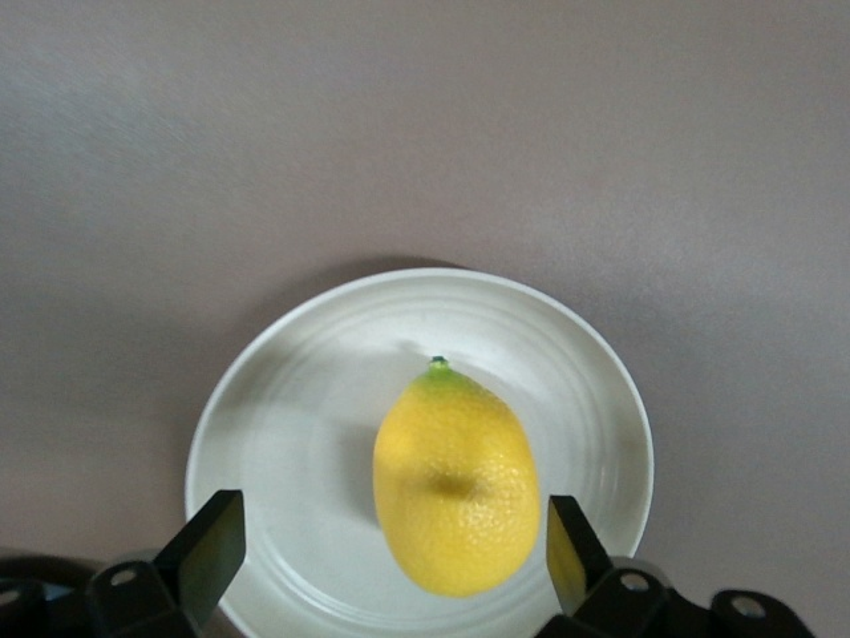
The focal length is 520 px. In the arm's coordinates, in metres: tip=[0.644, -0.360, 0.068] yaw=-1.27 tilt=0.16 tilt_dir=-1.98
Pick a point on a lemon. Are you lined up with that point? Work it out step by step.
Lemon: at (453, 471)
Where the gripper would land: (393, 489)
Error right in the image ≈ 0.020 m
Error up in the image ≈ 0.008 m
Image right, in the arm's axes = (cos(yaw), sin(yaw)) = (cos(-1.27), sin(-1.27)) = (0.296, -0.955)
Image up, in the arm's axes = (-sin(yaw), cos(yaw)) = (0.955, 0.296)
Move = error right · image right + error up · image up = 0.020 · (0.296, -0.955) + 0.008 · (0.955, 0.296) = (0.014, -0.017) m
Goal = tip + move = (0.644, -0.360) + (0.014, -0.017) = (0.658, -0.377) m
Length of the move = √(0.014² + (-0.017)²) = 0.022 m
Lined up (within 0.02 m)? 0.022 ≥ 0.02, so no
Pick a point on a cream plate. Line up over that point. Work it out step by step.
Cream plate: at (290, 419)
Where the gripper would land: (393, 489)
Error right in the image ≈ -0.041 m
Error up in the image ≈ 0.012 m
Image right, in the arm's axes = (cos(yaw), sin(yaw)) = (cos(-1.27), sin(-1.27)) = (0.296, -0.955)
Image up, in the arm's axes = (-sin(yaw), cos(yaw)) = (0.955, 0.296)
Move = error right · image right + error up · image up = -0.041 · (0.296, -0.955) + 0.012 · (0.955, 0.296) = (-0.001, 0.043) m
Goal = tip + move = (0.644, -0.360) + (-0.001, 0.043) = (0.643, -0.317) m
Length of the move = √((-0.001)² + 0.043²) = 0.043 m
Lined up to begin with (within 0.02 m)? 0.043 ≥ 0.02, so no
